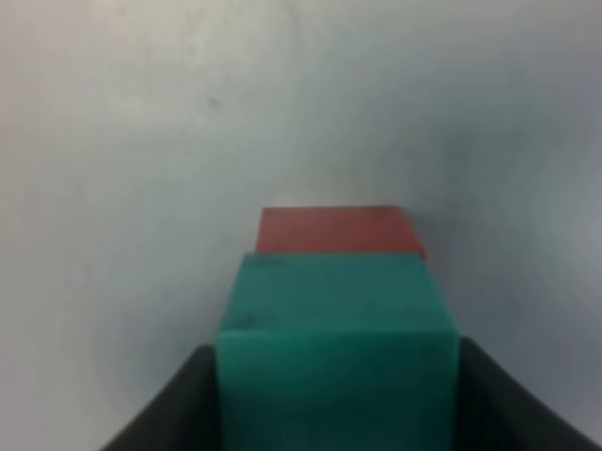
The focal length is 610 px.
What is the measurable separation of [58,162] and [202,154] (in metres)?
0.038

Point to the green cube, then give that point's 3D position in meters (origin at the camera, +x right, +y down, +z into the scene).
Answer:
[336,332], at (0.006, 0.019, 0.108)

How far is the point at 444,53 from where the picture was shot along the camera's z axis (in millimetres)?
163

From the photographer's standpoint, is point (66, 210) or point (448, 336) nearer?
point (448, 336)

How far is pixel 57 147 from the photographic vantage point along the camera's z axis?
0.536 feet

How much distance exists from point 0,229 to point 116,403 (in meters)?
0.091

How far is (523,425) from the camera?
0.100m

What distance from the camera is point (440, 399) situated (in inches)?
4.40

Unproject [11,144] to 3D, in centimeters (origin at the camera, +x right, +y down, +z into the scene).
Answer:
(-7.6, -2.1, 16.2)

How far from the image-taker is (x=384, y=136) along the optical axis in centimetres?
16.8

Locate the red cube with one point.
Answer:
(336,229)

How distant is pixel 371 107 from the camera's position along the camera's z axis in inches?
6.51

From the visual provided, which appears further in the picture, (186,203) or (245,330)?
(186,203)

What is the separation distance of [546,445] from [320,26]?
0.365ft

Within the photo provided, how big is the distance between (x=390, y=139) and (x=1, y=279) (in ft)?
0.376

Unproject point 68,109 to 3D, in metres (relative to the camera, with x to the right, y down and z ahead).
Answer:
(-0.060, -0.030, 0.161)

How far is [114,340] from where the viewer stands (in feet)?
0.589

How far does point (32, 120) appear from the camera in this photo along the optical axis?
161mm
